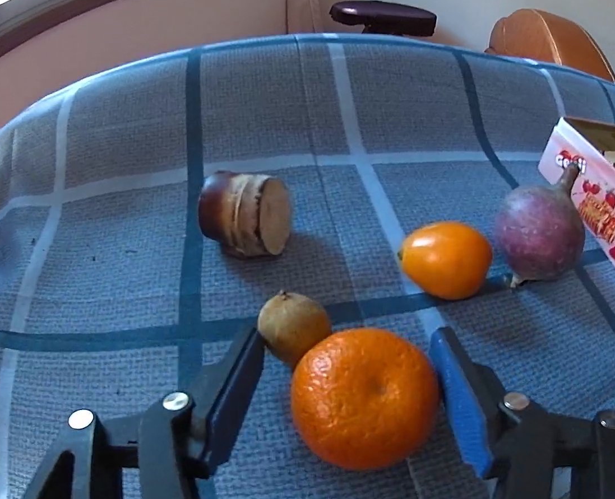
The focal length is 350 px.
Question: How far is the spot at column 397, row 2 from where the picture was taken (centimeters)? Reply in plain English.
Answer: Along the camera's viewing axis, the spot at column 397, row 2 is 180 cm out.

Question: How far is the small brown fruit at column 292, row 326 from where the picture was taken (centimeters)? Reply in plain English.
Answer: Along the camera's viewing axis, the small brown fruit at column 292, row 326 is 11 cm out.

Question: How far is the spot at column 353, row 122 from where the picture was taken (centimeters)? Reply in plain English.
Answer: Along the camera's viewing axis, the spot at column 353, row 122 is 22 cm out.

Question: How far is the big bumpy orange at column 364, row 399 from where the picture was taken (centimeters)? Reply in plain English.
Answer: Along the camera's viewing axis, the big bumpy orange at column 364, row 399 is 9 cm out.

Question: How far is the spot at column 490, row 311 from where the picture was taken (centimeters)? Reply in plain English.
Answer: Along the camera's viewing axis, the spot at column 490, row 311 is 14 cm out.

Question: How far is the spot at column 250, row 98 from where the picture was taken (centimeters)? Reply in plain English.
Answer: Along the camera's viewing axis, the spot at column 250, row 98 is 21 cm out.

